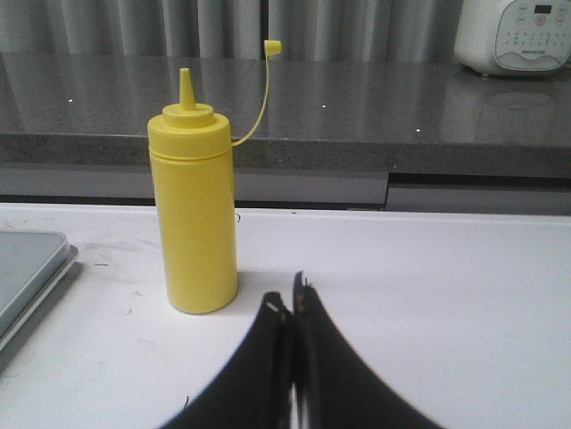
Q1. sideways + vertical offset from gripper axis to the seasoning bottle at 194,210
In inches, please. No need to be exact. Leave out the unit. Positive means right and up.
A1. (-3, -2)

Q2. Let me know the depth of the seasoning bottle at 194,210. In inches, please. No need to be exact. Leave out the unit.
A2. 13

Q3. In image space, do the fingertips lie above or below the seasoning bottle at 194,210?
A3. below

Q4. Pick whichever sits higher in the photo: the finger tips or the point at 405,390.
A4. the finger tips

